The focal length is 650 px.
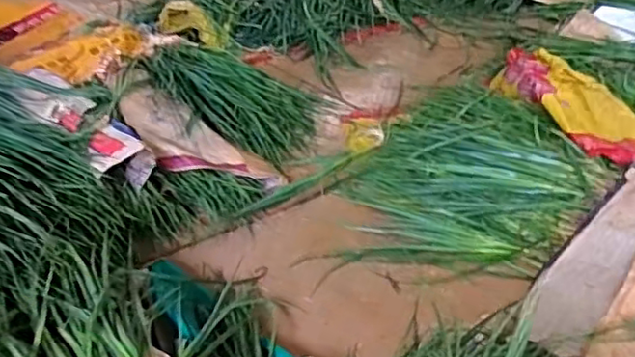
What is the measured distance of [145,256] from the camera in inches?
54.04

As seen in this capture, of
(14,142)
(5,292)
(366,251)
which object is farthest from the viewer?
(366,251)

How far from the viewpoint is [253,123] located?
1.74 m

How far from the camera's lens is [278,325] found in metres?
1.19

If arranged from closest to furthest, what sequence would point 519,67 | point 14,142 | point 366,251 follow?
point 14,142, point 366,251, point 519,67

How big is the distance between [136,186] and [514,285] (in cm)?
82.2

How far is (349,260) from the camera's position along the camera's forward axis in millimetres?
1414

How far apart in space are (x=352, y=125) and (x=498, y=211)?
1.823 feet

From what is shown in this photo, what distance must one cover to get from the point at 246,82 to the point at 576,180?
0.92 m

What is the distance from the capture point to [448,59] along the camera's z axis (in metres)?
2.46

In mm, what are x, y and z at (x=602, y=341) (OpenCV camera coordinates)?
(463, 264, 1068)

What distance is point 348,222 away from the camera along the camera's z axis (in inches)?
59.35

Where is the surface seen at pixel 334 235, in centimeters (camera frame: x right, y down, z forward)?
(3.8, 13.0, 147.4)

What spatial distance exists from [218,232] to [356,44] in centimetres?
126.0

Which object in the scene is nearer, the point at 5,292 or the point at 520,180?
the point at 5,292

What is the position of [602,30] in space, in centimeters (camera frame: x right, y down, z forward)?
(90.0, -46.8, 207.9)

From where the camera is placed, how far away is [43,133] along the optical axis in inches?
53.81

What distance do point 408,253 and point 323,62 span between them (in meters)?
1.11

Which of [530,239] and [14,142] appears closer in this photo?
[14,142]

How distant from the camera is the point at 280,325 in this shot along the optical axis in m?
1.19

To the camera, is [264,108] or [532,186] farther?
[264,108]

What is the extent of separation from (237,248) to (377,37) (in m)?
1.40

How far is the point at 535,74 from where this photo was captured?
176.5 cm
